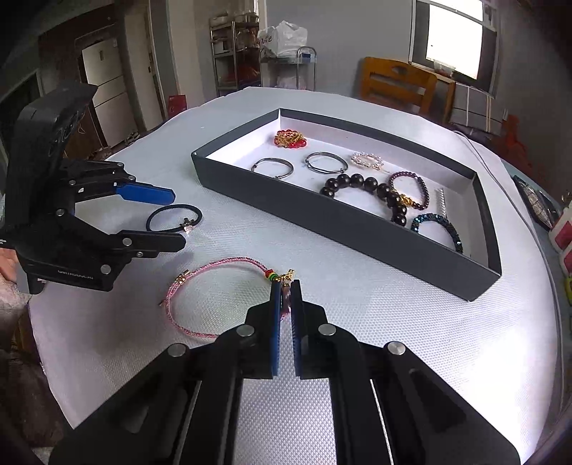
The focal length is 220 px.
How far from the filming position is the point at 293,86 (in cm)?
102.7

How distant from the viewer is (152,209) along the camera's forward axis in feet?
0.687

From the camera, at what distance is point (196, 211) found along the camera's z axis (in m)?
0.201

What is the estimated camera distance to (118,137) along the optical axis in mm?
2278

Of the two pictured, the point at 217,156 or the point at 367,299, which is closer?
the point at 367,299

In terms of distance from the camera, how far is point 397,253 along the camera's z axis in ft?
0.474

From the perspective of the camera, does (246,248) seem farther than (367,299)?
Yes

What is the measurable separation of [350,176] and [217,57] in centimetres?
262.6

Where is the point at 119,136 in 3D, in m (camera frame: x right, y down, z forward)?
(-2.389, -1.430, 2.294)

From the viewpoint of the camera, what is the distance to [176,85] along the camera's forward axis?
1.693 m

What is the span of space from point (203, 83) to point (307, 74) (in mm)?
1591

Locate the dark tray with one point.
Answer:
(340, 222)

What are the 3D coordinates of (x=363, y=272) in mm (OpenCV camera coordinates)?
(59, 28, 155)

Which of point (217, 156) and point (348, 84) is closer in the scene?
point (217, 156)

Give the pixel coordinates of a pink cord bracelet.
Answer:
(215, 264)

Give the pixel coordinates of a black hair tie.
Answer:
(175, 209)

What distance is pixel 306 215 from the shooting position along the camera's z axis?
0.171 meters

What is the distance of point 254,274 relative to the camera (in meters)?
0.156

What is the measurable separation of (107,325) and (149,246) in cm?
7.8

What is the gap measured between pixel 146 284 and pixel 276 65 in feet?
4.862
